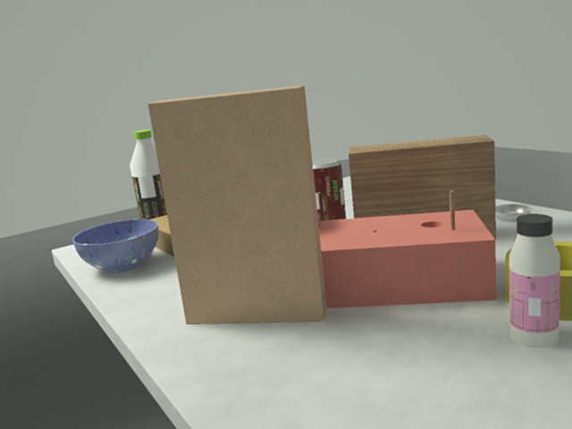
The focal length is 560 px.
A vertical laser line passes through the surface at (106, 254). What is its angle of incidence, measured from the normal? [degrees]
77°

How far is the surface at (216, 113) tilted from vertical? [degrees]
0°

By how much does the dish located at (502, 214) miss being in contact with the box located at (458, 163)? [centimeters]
3.6 cm

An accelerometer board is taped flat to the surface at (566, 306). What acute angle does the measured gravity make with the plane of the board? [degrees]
0°

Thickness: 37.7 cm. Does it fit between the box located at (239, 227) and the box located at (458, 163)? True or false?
false

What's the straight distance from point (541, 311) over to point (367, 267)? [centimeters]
18.8 cm

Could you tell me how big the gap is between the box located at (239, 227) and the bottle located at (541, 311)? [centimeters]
19.0 cm

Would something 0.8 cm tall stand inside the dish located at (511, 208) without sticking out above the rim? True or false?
true

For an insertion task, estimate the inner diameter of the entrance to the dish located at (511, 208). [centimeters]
5.5 cm

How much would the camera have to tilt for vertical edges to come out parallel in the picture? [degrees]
15°

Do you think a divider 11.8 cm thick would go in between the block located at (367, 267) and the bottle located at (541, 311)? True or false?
false

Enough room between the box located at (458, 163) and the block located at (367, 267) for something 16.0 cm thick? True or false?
false

